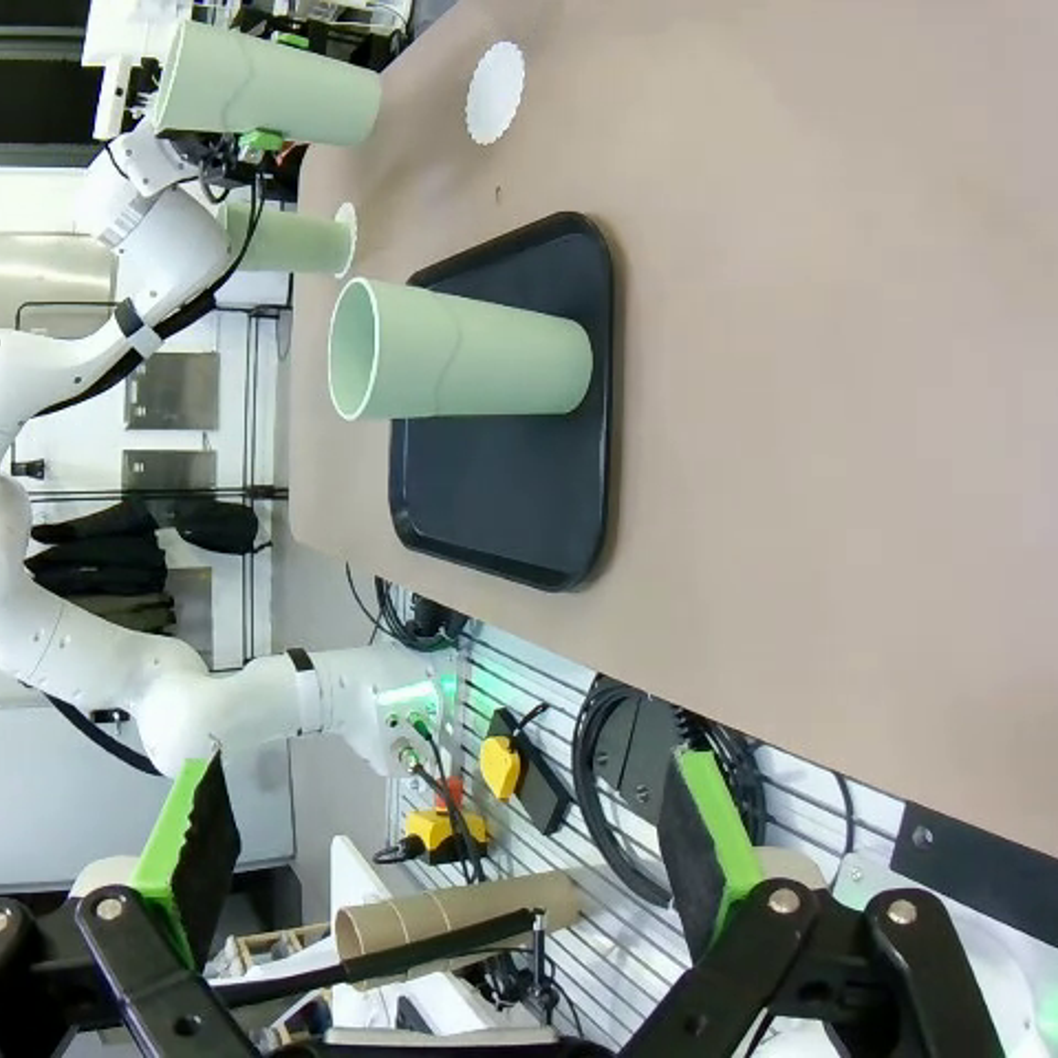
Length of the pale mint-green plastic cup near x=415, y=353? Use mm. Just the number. 171
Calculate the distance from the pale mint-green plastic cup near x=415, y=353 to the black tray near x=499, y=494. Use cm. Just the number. 20.7
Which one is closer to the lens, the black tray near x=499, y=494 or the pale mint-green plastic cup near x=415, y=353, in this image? pale mint-green plastic cup
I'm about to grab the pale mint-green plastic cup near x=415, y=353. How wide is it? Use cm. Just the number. 7.3
